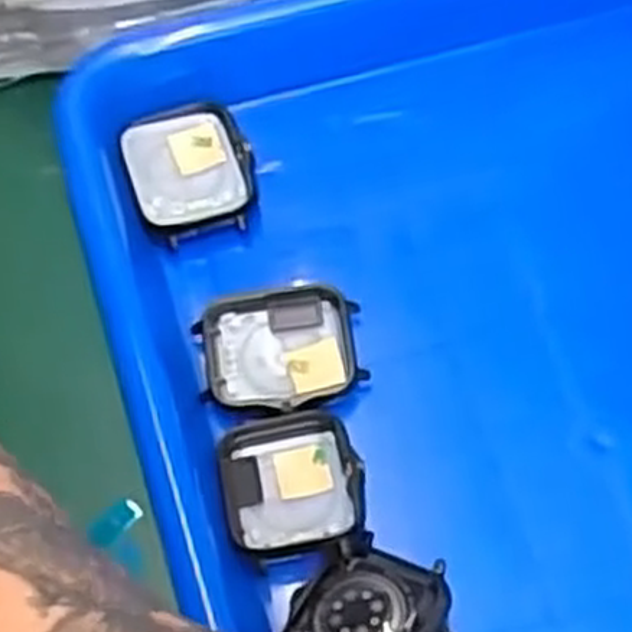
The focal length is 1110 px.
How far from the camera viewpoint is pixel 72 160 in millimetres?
351

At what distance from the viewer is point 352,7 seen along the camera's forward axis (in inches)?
14.70

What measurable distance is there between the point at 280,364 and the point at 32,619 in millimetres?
144

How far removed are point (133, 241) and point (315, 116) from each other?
107 millimetres

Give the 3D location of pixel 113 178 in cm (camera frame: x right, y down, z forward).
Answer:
(-6.3, -4.1, 35.5)

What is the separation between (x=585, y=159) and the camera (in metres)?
0.442

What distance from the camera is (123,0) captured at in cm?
37.4

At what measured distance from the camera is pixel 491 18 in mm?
387

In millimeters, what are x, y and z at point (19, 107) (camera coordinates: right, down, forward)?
(-102, -70, 399)

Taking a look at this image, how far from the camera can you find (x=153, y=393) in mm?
326

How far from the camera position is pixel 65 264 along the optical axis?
1.462 ft

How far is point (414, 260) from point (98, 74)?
0.174 meters

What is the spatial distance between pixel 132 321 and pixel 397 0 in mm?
136

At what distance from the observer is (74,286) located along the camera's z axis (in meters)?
0.450

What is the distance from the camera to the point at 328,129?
433mm

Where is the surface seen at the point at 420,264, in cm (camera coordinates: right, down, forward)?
(4.5, -2.1, 48.3)
